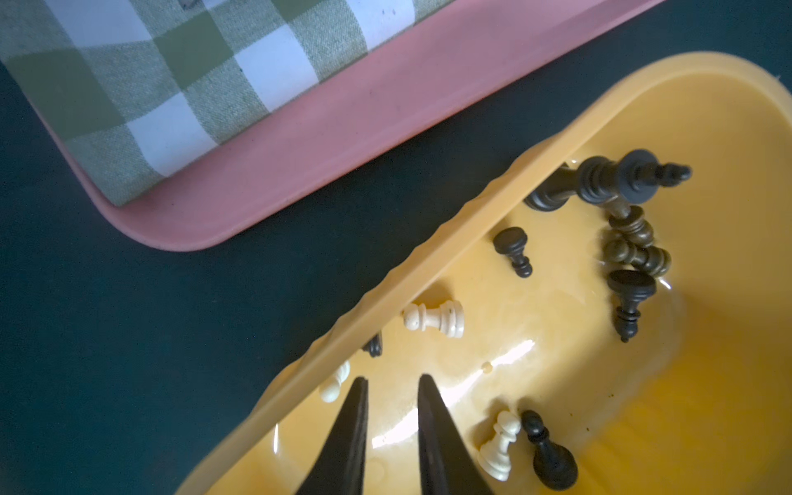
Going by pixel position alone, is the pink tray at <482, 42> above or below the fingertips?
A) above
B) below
A
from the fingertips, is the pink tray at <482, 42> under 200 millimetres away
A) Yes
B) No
A
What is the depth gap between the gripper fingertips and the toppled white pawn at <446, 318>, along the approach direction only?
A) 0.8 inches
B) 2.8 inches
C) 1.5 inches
C
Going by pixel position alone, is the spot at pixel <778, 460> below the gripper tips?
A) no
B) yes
B
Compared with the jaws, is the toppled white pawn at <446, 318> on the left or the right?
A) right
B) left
A
